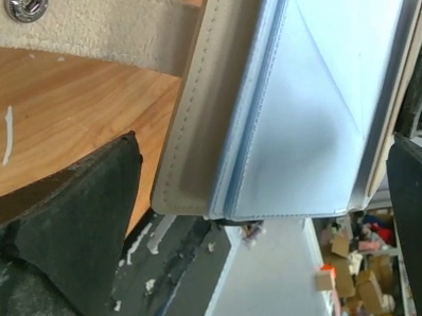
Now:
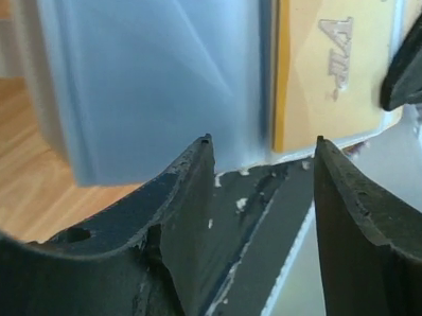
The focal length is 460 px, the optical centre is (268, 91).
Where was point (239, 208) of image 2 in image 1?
[147, 290]
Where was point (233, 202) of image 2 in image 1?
[143, 282]
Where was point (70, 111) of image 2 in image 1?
moved
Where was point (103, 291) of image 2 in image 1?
on the gripper
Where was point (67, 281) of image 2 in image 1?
on the gripper
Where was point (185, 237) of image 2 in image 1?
on the gripper
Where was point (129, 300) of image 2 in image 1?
on the gripper
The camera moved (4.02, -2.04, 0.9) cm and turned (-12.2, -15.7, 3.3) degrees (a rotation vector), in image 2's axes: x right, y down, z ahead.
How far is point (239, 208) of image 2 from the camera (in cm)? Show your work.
Match in image 1: (147, 290)
Lens distortion: small
With the camera's turn undone = (147, 290) rotated by (12.2, 15.7, -3.3) degrees = (287, 180)
Parallax in x = 287 - 239 = 48 px
Pixels from centre = 287 - 268 = 19 px
Depth = (focal length × move right - pixels from centre × move ahead) / parallax = (460 × 4.02 - 19 × 0.9) / 48 = (1849.2 - 17.1) / 48 = 1832.1 / 48 = 38.2 cm
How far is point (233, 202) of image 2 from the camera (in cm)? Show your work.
Match in image 1: (143, 282)
Lens distortion: small
With the camera's turn undone = (143, 282) rotated by (12.2, 15.7, -3.3) degrees = (283, 173)
Parallax in x = 283 - 233 = 50 px
Pixels from centre = 283 - 268 = 15 px
Depth = (focal length × move right - pixels from centre × move ahead) / parallax = (460 × 4.02 - 15 × 0.9) / 50 = (1849.2 - 13.5) / 50 = 1835.7 / 50 = 36.7 cm
